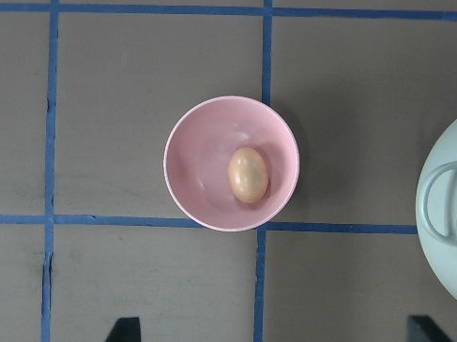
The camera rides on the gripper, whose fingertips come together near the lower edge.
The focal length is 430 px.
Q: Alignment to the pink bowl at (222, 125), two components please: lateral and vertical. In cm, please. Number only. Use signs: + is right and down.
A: -2.8, -7.4
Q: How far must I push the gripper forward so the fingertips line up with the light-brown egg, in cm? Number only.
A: 29.3
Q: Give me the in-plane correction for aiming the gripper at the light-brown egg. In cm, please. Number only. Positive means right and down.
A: -0.1, -2.6
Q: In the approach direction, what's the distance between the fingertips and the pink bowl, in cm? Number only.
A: 31.4
